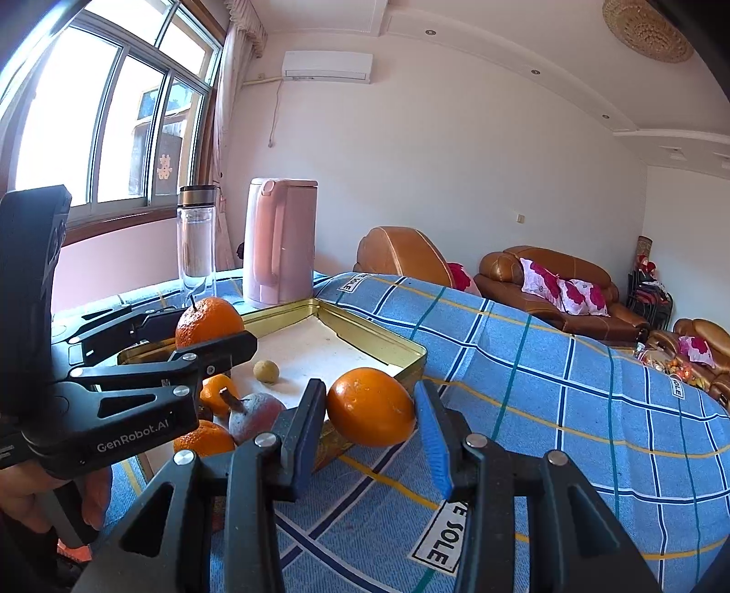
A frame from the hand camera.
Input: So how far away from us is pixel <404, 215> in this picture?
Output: Pixel <404, 215> sits about 96.0 inches away.
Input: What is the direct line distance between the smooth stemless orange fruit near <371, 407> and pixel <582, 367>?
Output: approx 13.9 inches
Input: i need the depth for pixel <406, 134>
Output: Roughly 84.2 inches from the viewpoint.
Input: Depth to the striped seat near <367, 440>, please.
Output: I can't find the striped seat in this picture.
